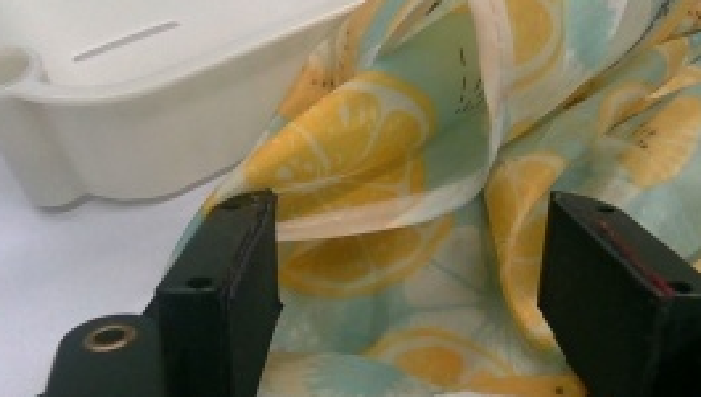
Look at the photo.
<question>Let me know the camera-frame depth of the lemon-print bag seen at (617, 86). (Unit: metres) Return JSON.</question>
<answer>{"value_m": 0.139}</answer>
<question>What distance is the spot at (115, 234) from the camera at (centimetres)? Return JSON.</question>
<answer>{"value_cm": 13.8}</answer>
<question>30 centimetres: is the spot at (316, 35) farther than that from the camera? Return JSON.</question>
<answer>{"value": false}</answer>
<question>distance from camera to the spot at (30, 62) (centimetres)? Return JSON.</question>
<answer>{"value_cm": 11.8}</answer>
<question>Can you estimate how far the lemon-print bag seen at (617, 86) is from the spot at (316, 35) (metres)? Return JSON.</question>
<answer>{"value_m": 0.074}</answer>
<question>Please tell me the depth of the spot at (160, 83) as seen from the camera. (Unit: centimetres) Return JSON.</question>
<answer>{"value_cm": 11.8}</answer>
